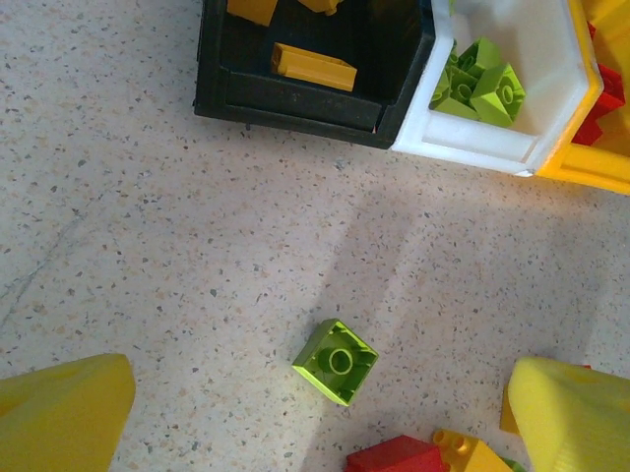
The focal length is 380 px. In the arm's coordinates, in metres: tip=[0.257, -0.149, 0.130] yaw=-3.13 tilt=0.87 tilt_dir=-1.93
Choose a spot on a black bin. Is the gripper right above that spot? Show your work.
Black bin: pixel (296, 110)
Where the gripper would land: (231, 367)
Gap right in the picture ≈ 0.020 m
Gap up in the picture ≈ 0.137 m
Picture right, in the arm's axes = (cos(yaw), sin(yaw)) = (cos(-3.13), sin(-3.13)) = (-1.000, -0.012)
Picture up, in the arm's axes = (-sin(yaw), cos(yaw)) = (0.012, -1.000)
Move = gap right × picture right + gap up × picture up = 0.020 × (-1.000, -0.012) + 0.137 × (0.012, -1.000) = (-0.018, -0.137) m
Target = tip + move = (0.257, -0.149) + (-0.018, -0.137) = (0.239, -0.286) m
Distance to move = √((-0.018)² + (-0.137)²) = 0.138 m
Lined up (within 0.02 m)? 0.138 ≥ 0.02, so no
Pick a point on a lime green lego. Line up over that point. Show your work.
Lime green lego: pixel (335, 361)
Where the gripper would land: (231, 367)
Gap right in the picture ≈ 0.051 m
Gap up in the picture ≈ 0.003 m
Picture right, in the arm's axes = (cos(yaw), sin(yaw)) = (cos(-3.13), sin(-3.13)) = (-1.000, -0.012)
Picture up, in the arm's axes = (-sin(yaw), cos(yaw)) = (0.012, -1.000)
Move = gap right × picture right + gap up × picture up = 0.051 × (-1.000, -0.012) + 0.003 × (0.012, -1.000) = (-0.051, -0.004) m
Target = tip + move = (0.257, -0.149) + (-0.051, -0.004) = (0.206, -0.153) m
Distance to move = √((-0.051)² + (-0.004)²) = 0.051 m
Lined up already (within 0.02 m)? 0.051 ≥ 0.02, so no
